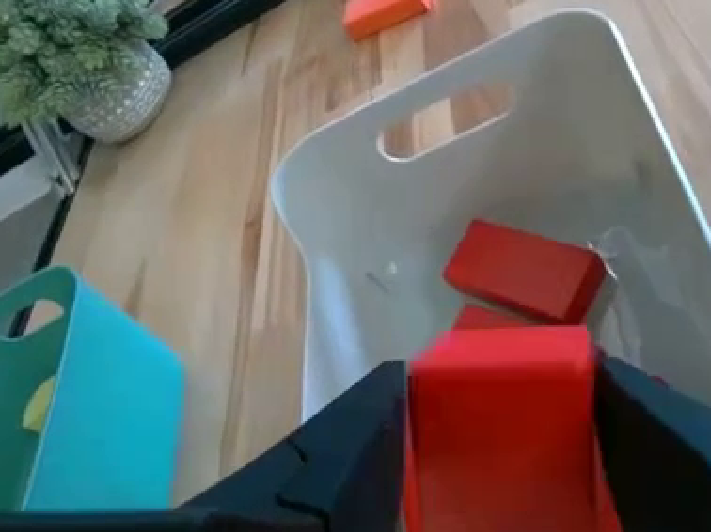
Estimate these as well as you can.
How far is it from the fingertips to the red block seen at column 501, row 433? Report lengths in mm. roughly 13 mm
